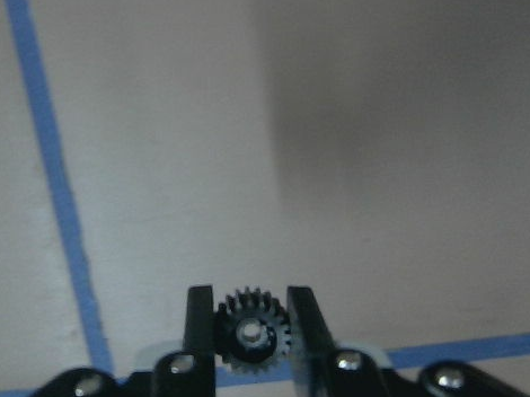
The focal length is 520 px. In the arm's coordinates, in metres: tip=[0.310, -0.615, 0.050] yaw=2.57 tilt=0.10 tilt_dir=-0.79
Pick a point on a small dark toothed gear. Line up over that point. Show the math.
Small dark toothed gear: at (252, 334)
Going straight down, the gripper lands at: (253, 258)
Gap right in the image ≈ 0.002 m
Gap up in the image ≈ 0.005 m (as if seen from straight overhead; perspective puts the point's pixel below the landing spot)
Image right, in the arm's axes = (cos(yaw), sin(yaw)) = (cos(2.57), sin(2.57)) = (-0.841, 0.541)
Image up, in the arm's axes = (-sin(yaw), cos(yaw)) = (-0.541, -0.841)
Move = gap right × image right + gap up × image up = 0.002 × (-0.841, 0.541) + 0.005 × (-0.541, -0.841) = (-0.004, -0.003) m
Goal = tip + move = (0.310, -0.615) + (-0.004, -0.003) = (0.306, -0.618) m
Length of the move = √((-0.004)² + (-0.003)²) = 0.005 m
Lined up before moving (within 0.02 m)? 0.005 < 0.02, so yes
